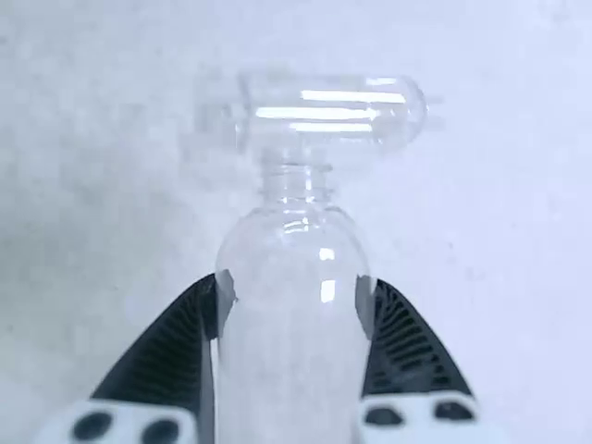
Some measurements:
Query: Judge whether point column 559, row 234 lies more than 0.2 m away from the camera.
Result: yep
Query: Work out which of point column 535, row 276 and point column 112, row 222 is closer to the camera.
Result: point column 112, row 222
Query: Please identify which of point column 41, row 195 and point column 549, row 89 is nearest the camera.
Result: point column 41, row 195
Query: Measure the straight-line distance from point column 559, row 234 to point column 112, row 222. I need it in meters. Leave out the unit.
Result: 0.272
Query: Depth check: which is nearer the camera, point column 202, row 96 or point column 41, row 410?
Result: point column 41, row 410
